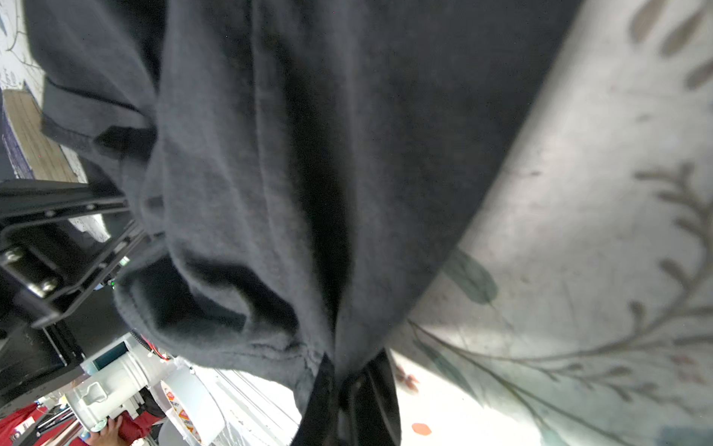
How far does the spot at 174,392 lie from the point of view of this shot? Measure in cm. A rough figure will do. Spell it out.
Answer:
twenty-seven centimetres
How far does the spot at 50,262 lie from the point of view of this shot? Measure in cm. A rough figure will do. Spell it out.
Answer:
thirteen centimetres
How far does the spot at 344,375 lie from the point of view of this shot? Measure in cm. A rough figure will do. Spell it out.
Answer:
eight centimetres
How far does the spot at 98,224 lie from the point of view of this shot? Measure in cm. A rough figure will do. Spell it out.
Answer:
fifteen centimetres
